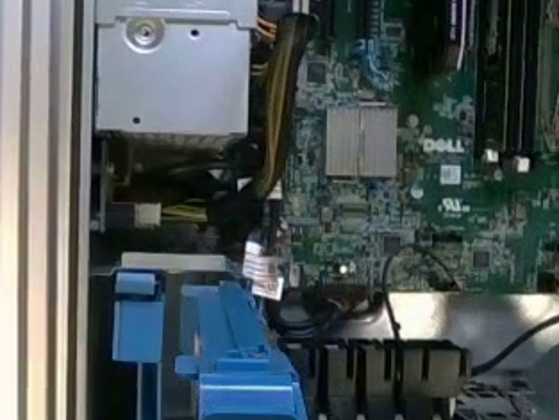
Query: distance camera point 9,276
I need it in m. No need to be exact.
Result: 0.44m.
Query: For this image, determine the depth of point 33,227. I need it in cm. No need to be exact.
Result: 44cm.
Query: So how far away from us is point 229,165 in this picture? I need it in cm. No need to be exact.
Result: 36cm.
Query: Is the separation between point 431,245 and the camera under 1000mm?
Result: Yes.
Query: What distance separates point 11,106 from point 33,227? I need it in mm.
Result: 80mm.
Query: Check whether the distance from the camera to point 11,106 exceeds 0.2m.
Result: Yes.
